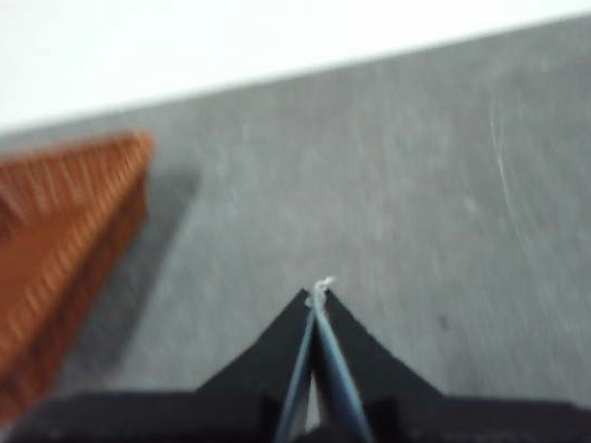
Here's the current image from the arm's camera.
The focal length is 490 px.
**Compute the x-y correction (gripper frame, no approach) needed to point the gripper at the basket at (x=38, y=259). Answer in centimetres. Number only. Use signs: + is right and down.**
(-24.4, 12.9)

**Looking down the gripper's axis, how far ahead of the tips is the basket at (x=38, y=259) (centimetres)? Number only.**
27.0

